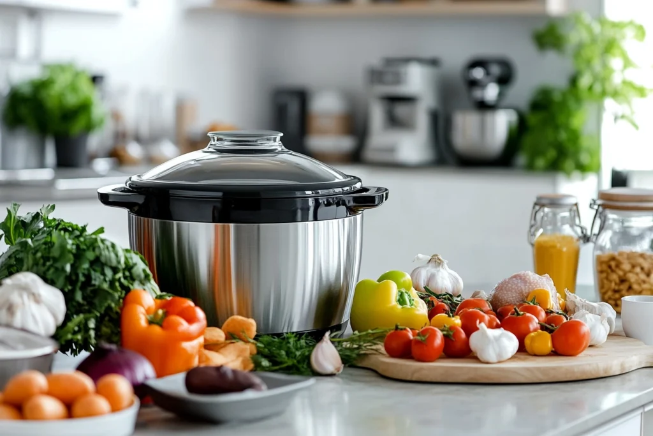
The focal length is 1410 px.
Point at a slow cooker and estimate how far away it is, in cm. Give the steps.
Pixel: (250, 230)
Edges: (100, 189), (358, 262)
Span in pixels = √((358 - 100)² + (262 - 189)²) = 268 px
True span ≈ 32.1 cm
Distance from the camera = focal length · true span / span in pixels = 1410 · 32.1 / 268 = 168.9 cm
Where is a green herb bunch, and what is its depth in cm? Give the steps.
Pixel: (303, 346)
Edges: (251, 357), (384, 338)
Span in pixels = √((384 - 251)² + (357 - 338)²) = 134 px
True span ≈ 15.4 cm
Distance from the camera = focal length · true span / span in pixels = 1410 · 15.4 / 134 = 162.0 cm
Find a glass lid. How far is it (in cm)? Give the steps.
Pixel: (245, 168)
Edges: (133, 175), (358, 180)
Span in pixels = √((358 - 133)² + (180 - 175)²) = 225 px
True span ≈ 27.4 cm
Distance from the camera = focal length · true span / span in pixels = 1410 · 27.4 / 225 = 171.7 cm
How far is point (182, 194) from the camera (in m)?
1.67
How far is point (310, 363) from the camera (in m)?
1.61
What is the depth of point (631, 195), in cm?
198.7
